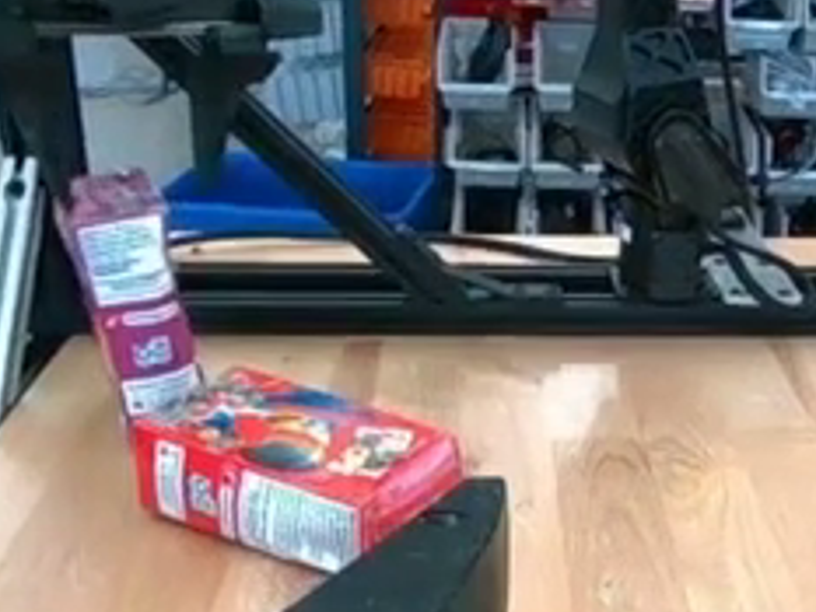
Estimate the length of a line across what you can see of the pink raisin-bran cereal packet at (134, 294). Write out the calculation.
Real size ~ 3.8 cm
Edge pixels: (90, 304), (176, 285)
Size in pixels = sqrt((176 - 90)**2 + (304 - 285)**2) = 88 px
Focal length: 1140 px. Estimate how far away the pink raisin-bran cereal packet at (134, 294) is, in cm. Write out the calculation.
Distance from the camera = focal length * real size / size in pixels = 1140 * 3.8 / 88 = 49.2 cm
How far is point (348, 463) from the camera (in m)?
0.476
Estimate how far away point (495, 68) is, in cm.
246.0
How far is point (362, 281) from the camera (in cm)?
72.3
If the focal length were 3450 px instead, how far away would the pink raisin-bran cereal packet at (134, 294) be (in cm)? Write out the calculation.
Distance from the camera = focal length * real size / size in pixels = 3450 * 3.8 / 88 = 149.0 cm
